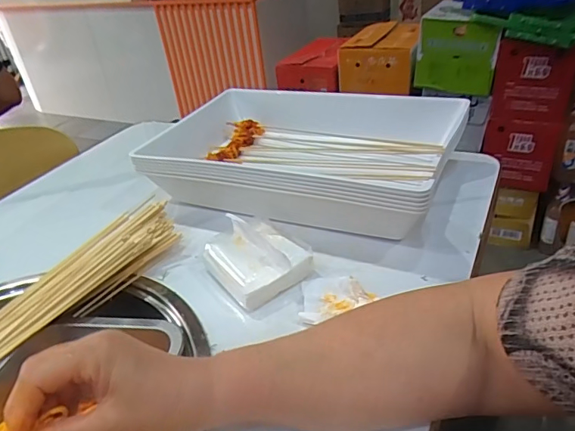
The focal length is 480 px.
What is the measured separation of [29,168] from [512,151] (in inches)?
53.04

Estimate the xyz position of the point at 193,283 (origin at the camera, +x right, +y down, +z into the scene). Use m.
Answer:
(-0.105, 0.076, 0.533)

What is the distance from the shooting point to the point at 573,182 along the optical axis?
1.511m

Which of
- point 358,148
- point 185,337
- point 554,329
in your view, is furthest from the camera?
point 358,148

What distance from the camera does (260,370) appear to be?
340 millimetres

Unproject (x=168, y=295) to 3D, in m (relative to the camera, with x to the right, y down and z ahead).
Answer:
(-0.129, 0.087, 0.517)

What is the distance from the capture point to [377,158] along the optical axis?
2.097 feet

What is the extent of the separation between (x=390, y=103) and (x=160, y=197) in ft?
1.176

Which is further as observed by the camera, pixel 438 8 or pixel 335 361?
pixel 438 8

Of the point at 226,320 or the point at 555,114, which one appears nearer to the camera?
the point at 226,320

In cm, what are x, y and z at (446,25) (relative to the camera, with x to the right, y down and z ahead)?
(46.8, -55.9, 140.2)

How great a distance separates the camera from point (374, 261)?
53.4 centimetres

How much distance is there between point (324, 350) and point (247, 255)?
0.192m

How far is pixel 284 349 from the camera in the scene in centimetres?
35.9

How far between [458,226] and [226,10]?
235.6cm

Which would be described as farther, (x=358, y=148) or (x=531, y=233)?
(x=531, y=233)

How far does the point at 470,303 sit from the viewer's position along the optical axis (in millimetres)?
361

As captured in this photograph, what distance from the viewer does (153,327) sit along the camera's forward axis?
483 mm

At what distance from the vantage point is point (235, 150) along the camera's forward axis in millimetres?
722

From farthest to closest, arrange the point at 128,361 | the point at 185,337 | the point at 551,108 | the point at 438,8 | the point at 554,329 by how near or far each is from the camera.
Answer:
the point at 438,8, the point at 551,108, the point at 185,337, the point at 128,361, the point at 554,329

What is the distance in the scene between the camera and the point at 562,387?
0.307 meters

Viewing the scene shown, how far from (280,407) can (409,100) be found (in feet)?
1.591

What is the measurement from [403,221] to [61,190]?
53.7 centimetres
